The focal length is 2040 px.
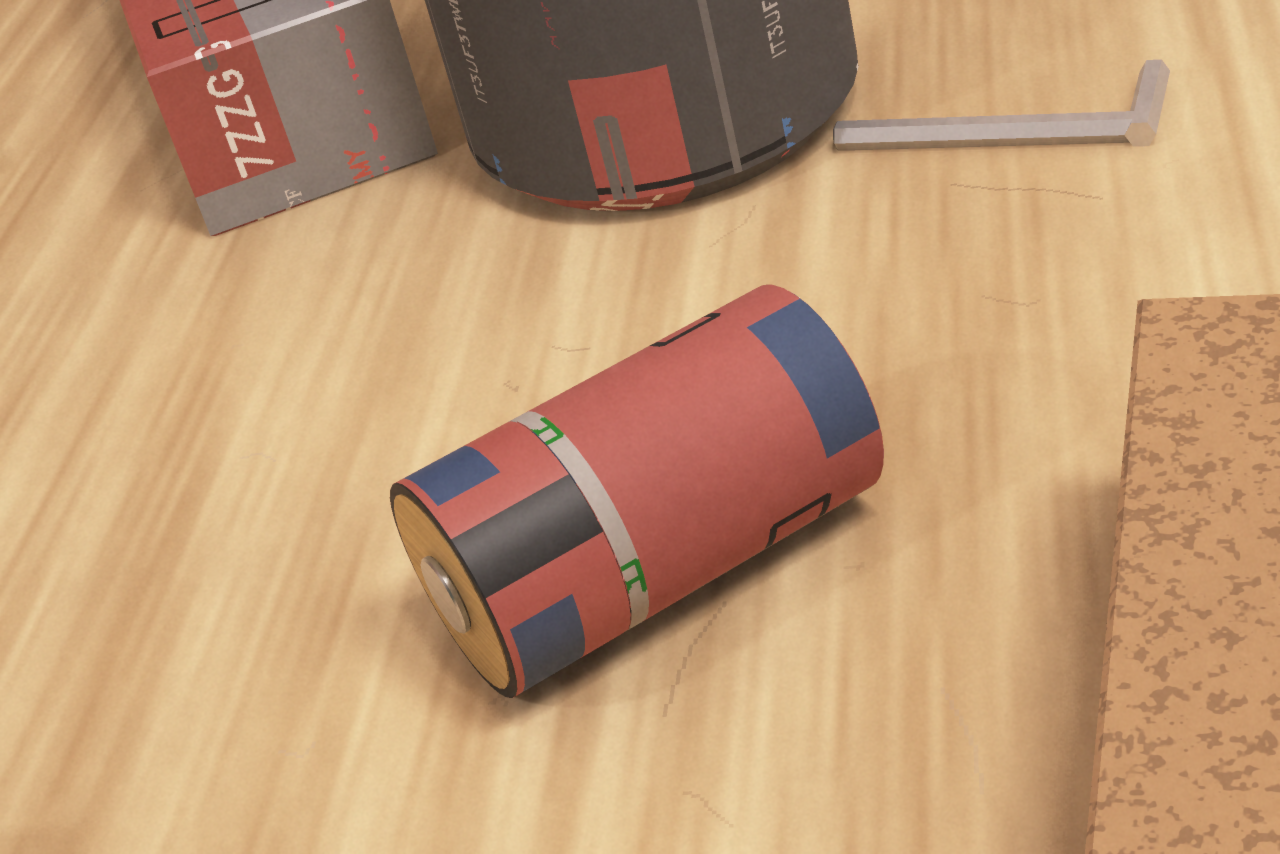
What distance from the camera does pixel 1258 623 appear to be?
210mm

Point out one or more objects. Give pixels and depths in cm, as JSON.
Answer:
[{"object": "battery", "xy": [638, 486], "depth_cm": 26.7}]

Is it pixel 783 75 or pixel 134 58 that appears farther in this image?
pixel 134 58

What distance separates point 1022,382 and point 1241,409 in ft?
0.243

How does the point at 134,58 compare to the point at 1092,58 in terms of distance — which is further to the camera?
the point at 134,58

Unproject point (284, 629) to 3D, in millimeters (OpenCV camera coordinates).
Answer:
(-53, 30, 302)

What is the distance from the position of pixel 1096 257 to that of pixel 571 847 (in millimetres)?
139

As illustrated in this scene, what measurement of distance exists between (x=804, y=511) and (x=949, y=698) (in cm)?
3.4

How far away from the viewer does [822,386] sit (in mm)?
276

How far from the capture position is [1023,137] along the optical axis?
36.2cm

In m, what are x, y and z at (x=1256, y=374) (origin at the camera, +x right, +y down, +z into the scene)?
(0.073, -0.006, 0.242)

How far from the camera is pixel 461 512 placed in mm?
262

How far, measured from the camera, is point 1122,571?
0.724 ft

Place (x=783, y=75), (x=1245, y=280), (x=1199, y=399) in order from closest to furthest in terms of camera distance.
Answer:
1. (x=1199, y=399)
2. (x=1245, y=280)
3. (x=783, y=75)

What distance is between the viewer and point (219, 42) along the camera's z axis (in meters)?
0.384

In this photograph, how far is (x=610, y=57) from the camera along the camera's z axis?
0.350 m

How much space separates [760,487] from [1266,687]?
0.281 feet

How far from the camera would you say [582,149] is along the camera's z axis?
36.3 cm
